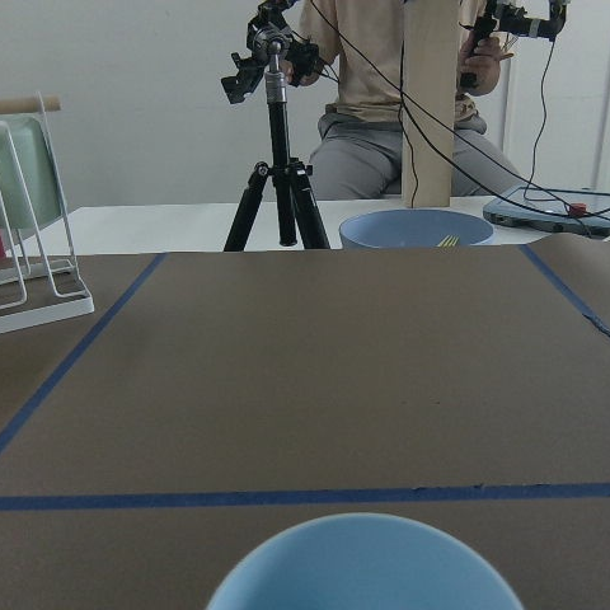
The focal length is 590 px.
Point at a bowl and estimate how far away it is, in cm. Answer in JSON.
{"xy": [409, 228], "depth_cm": 83.0}
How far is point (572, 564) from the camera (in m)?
0.25
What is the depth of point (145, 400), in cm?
38.1
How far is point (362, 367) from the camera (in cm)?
41.4
